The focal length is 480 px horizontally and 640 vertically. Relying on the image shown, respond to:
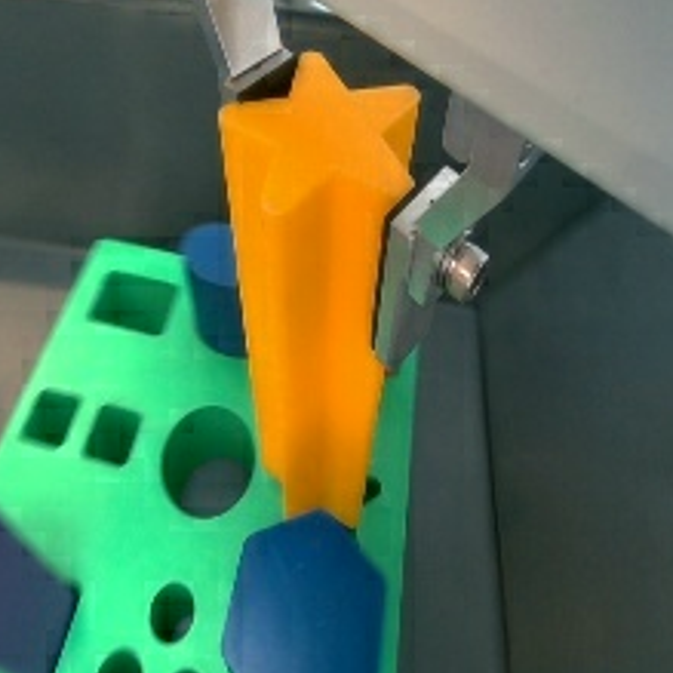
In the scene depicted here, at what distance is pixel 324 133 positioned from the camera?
12.6 centimetres

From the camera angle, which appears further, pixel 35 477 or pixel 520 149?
pixel 35 477

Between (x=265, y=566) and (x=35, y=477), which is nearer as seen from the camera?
(x=265, y=566)

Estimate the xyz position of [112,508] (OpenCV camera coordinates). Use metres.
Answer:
(-0.120, 0.069, 0.246)

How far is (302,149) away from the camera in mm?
123

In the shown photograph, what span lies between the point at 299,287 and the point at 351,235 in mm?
17

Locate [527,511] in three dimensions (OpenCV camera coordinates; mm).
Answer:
(117, 81, 299)

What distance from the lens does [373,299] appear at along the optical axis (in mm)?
133

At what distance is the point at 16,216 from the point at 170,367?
8.31 inches

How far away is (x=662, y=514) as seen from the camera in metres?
0.247

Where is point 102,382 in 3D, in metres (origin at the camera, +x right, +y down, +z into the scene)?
(-0.142, 0.021, 0.281)

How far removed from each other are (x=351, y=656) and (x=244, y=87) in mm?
123

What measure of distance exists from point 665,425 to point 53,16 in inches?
16.37

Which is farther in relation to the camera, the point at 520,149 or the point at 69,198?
the point at 69,198

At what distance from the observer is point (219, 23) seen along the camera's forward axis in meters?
0.124

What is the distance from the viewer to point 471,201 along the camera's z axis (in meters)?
0.105

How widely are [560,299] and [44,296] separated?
38.9cm

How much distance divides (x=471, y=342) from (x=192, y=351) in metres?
0.215

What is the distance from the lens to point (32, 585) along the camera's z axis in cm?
19.0

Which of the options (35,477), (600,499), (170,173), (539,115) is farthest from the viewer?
(170,173)

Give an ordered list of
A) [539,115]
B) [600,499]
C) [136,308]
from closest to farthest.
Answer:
[539,115], [600,499], [136,308]

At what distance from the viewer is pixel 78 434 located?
0.867 ft

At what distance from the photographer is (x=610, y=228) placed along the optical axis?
0.333 m
